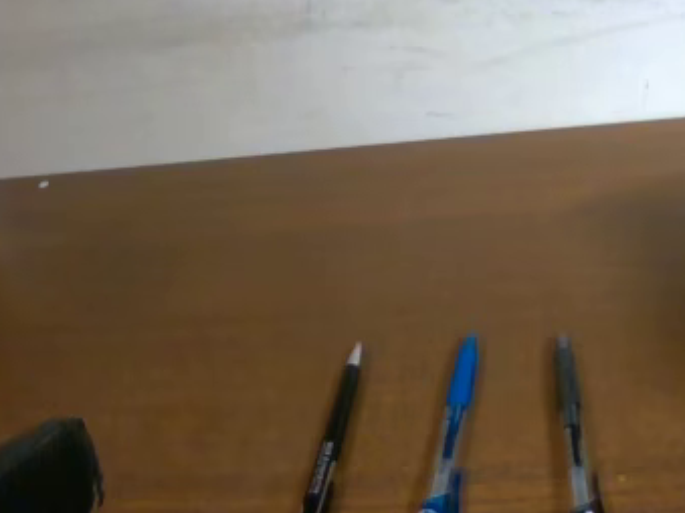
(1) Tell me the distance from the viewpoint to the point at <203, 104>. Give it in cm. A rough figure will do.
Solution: 65 centimetres
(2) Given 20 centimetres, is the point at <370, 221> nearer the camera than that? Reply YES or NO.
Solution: NO
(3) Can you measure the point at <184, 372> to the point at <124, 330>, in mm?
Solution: 72 millimetres
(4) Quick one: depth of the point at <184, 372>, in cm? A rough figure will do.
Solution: 40 centimetres
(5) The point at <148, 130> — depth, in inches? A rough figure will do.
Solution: 27 inches
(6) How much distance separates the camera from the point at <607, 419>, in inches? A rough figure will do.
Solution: 12 inches
